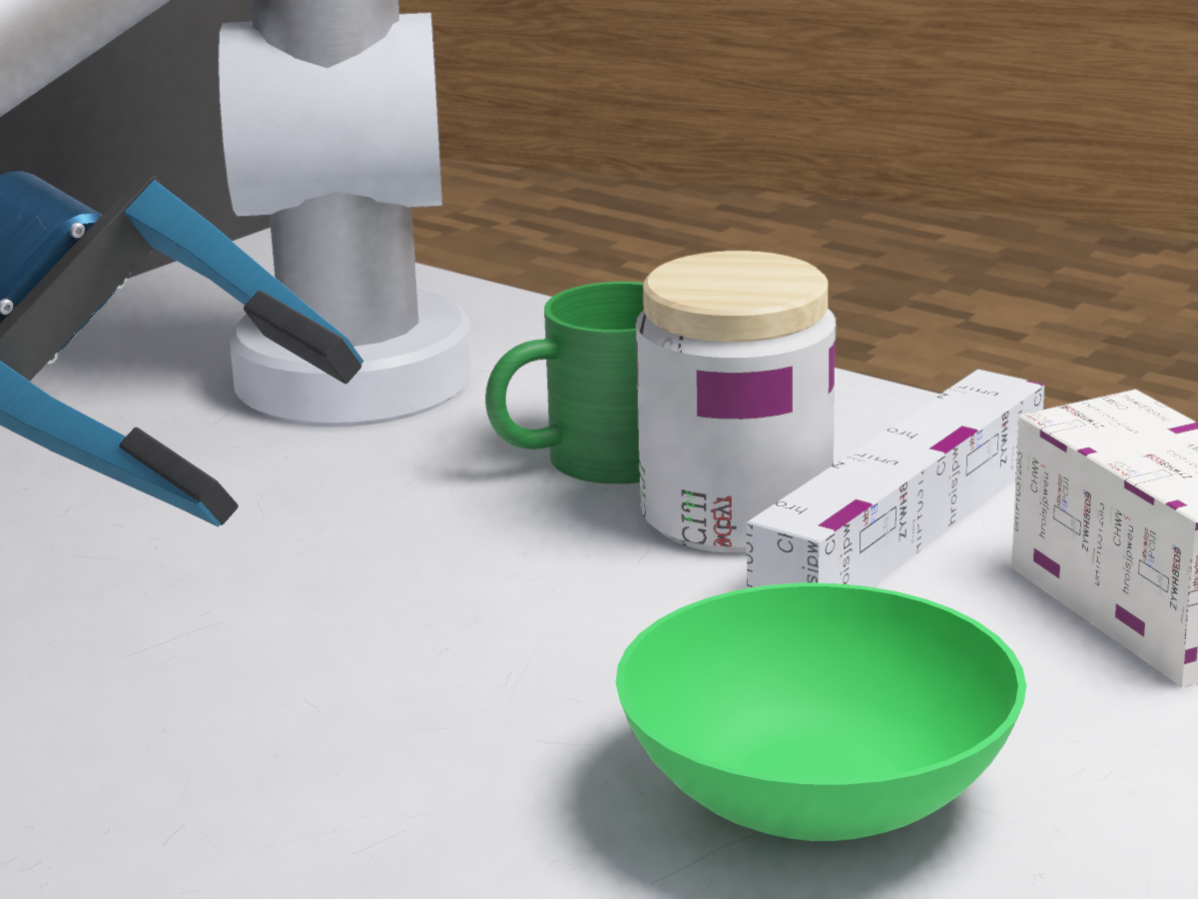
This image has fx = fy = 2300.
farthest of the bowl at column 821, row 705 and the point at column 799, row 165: point at column 799, row 165
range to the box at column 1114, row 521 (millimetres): 934
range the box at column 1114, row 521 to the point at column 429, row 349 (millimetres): 400
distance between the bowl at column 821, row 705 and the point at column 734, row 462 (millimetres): 155
